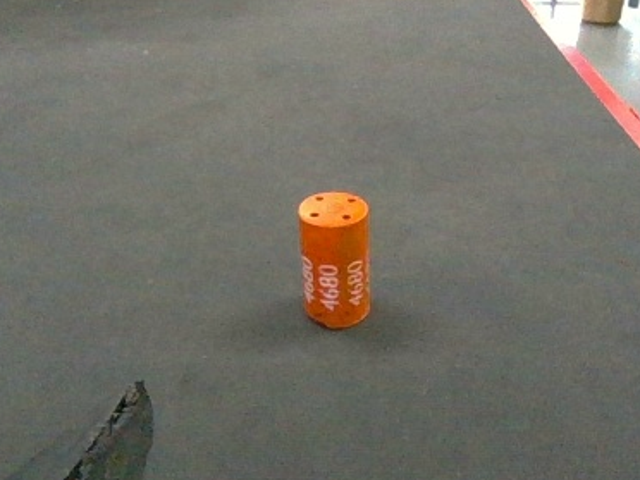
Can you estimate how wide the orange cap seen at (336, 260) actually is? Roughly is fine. About 4cm.
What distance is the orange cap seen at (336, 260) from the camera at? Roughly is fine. About 42cm.
